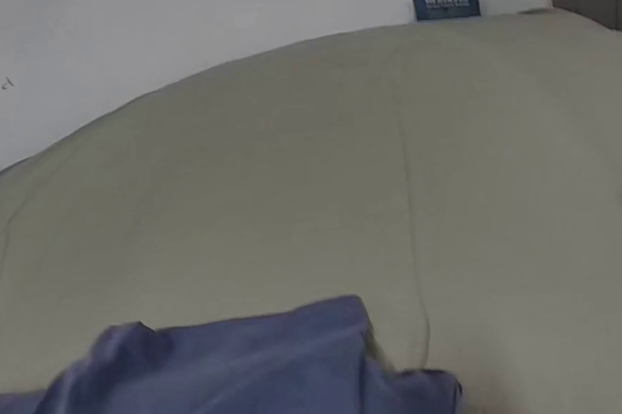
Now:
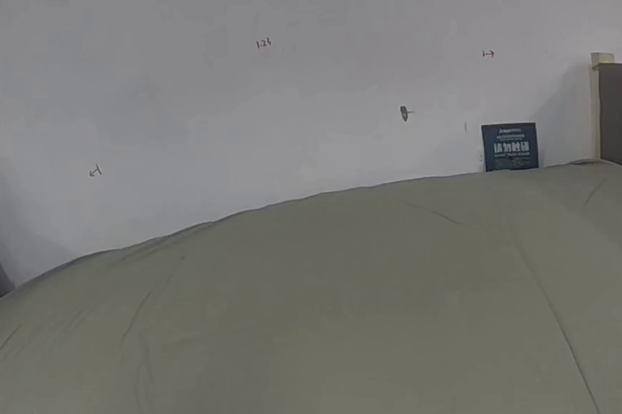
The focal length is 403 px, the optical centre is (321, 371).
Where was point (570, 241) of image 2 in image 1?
[466, 70]
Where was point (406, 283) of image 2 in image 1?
[246, 131]
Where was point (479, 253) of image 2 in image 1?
[344, 91]
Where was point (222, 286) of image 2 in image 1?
[87, 170]
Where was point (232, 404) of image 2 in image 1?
[42, 285]
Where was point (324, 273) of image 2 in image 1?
[176, 136]
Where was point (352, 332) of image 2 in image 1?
[165, 191]
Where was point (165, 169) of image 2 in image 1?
[71, 66]
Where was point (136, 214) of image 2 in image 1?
[51, 115]
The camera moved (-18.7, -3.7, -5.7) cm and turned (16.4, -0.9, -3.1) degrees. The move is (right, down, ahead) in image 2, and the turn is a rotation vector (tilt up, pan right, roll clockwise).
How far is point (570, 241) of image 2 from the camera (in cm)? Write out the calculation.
Match in image 1: (466, 70)
Lens distortion: too large to triangulate
Depth by eye ≈ 53.7 cm
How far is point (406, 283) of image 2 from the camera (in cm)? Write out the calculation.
Match in image 1: (246, 131)
Lens distortion: too large to triangulate
Depth by eye ≈ 53.7 cm
